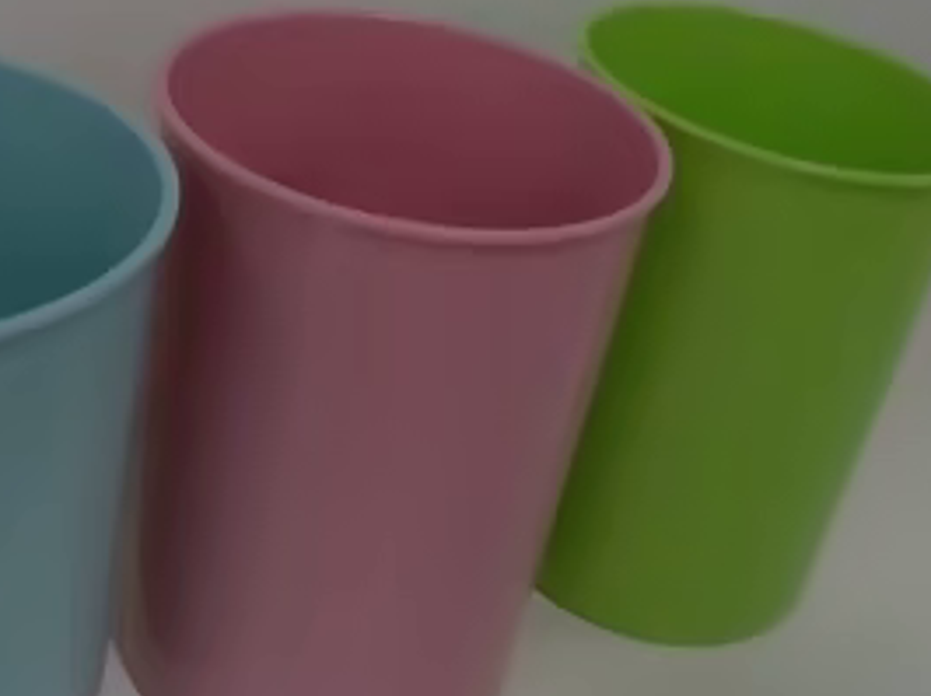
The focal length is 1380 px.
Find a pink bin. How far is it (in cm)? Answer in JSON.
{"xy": [386, 320], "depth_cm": 37.9}
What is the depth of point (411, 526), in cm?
41.9
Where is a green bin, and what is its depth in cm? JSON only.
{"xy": [799, 225], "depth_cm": 47.0}
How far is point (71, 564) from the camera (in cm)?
35.0
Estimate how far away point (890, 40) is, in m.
0.819
